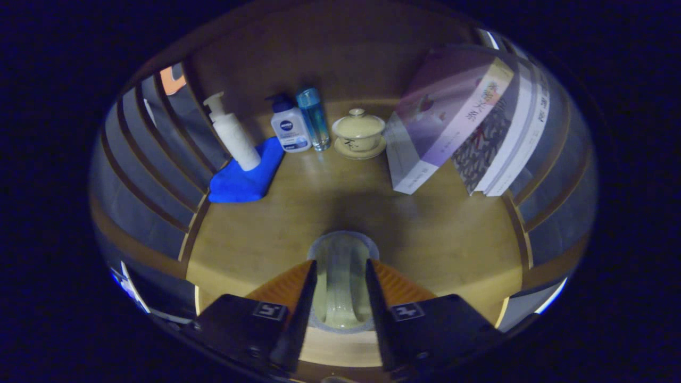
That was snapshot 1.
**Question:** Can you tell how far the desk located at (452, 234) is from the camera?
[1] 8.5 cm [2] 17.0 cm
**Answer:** [2]

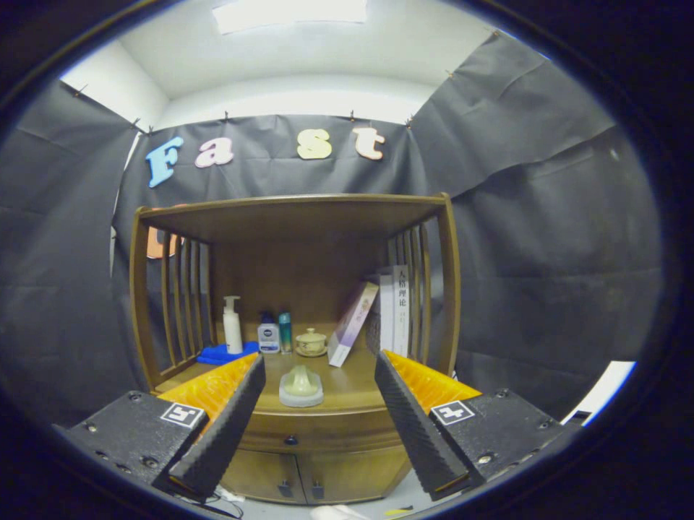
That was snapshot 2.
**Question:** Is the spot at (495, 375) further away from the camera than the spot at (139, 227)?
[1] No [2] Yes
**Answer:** [2]

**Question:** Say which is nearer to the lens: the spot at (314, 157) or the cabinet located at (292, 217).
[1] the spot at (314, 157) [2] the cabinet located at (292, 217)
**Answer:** [2]

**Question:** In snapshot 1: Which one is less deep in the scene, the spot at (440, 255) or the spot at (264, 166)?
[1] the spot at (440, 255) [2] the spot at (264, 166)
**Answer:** [1]

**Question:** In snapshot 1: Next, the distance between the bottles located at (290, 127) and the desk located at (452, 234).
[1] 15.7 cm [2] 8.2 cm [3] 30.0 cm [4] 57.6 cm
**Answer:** [3]

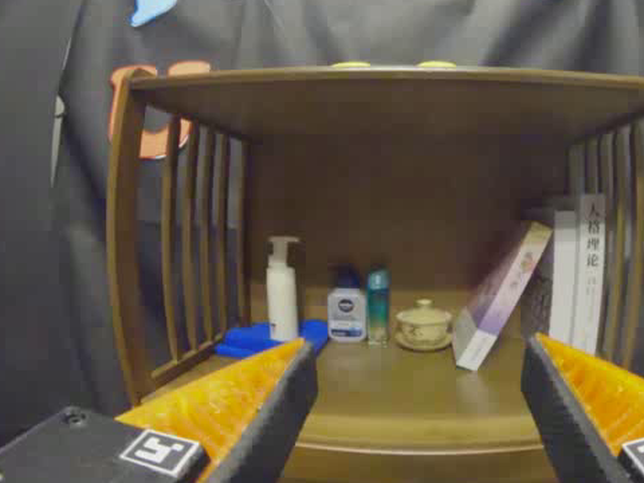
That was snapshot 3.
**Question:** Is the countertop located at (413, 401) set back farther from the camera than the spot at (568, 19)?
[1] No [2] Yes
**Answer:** [1]

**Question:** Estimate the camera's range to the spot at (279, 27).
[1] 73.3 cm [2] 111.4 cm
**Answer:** [2]

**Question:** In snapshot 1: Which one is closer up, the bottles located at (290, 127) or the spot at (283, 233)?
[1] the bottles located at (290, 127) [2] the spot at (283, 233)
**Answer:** [2]

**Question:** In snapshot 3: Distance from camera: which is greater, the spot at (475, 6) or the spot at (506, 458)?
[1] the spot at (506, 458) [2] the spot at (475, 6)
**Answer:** [2]

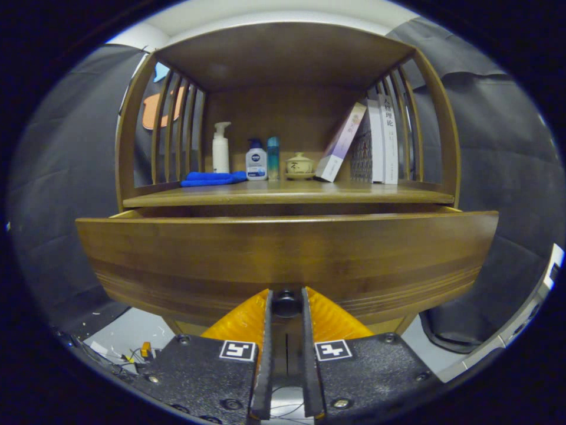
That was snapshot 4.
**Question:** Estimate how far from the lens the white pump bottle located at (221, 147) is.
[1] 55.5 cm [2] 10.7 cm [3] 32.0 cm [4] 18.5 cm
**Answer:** [1]

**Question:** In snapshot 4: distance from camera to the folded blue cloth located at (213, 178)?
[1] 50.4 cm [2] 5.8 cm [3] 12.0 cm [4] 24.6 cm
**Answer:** [1]

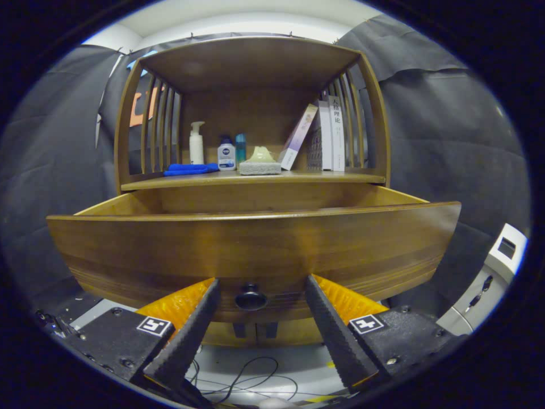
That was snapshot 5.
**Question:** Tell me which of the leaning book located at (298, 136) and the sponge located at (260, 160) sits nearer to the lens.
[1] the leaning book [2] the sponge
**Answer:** [2]

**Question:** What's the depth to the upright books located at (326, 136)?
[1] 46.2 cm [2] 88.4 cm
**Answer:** [1]

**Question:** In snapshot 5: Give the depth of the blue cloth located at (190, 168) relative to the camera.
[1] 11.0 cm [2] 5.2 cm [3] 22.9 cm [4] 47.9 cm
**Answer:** [4]

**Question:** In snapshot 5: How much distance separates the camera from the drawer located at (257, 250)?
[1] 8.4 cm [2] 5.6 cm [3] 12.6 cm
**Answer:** [3]

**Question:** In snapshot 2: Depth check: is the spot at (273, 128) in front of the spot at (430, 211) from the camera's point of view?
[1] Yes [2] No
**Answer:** [2]

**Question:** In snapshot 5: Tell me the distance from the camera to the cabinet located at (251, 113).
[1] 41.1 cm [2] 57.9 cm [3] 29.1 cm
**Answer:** [2]

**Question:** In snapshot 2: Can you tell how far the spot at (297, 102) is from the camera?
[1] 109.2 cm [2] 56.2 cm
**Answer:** [1]

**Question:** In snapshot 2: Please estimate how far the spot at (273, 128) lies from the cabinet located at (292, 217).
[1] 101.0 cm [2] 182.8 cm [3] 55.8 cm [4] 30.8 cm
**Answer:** [1]

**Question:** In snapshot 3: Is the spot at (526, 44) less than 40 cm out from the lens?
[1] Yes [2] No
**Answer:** [2]

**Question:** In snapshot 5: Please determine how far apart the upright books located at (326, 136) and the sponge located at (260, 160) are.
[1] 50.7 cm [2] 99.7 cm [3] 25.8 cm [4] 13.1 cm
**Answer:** [3]

